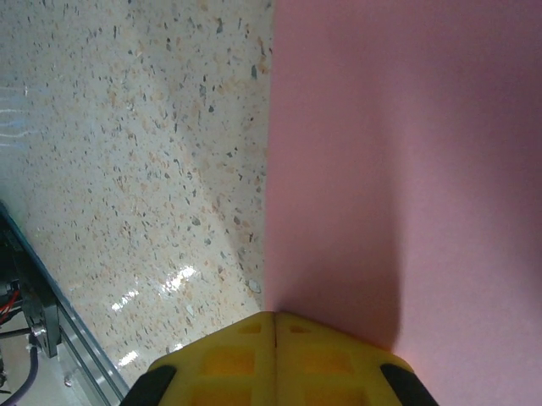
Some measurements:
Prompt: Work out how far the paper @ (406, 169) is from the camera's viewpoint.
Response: 6.2 centimeters.

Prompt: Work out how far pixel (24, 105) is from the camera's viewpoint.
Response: 21.7 centimeters.

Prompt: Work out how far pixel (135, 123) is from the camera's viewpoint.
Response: 12.4 centimeters.

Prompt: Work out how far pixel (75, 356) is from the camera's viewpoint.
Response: 26.4 centimeters.

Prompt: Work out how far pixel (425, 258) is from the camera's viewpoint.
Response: 6.4 centimeters.

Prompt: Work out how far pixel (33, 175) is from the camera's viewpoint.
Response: 23.7 centimeters.

